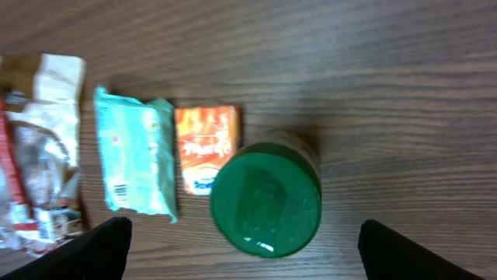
How far forward until the jaws are level with the teal packet located at (135,124)? In millimetres, please. Roughly is fine. Estimated 130 millimeters.
The green-lidded jar right of the gripper? Reply YES or NO. YES
Distance the end effector must still advance to draw level with the orange packet located at (207,124)? In millimetres, please. Roughly is fine. 119 millimeters from the fingertips.
If we only count the gripper's forward direction, how far is the green-lidded jar from the fingertips? In millimetres, please. Roughly is fine. 47 millimeters in the pointing direction.
Gripper pointing at the teal packet located at (135,124) with under 50 millimeters of offset from its axis? Reply YES or NO. NO
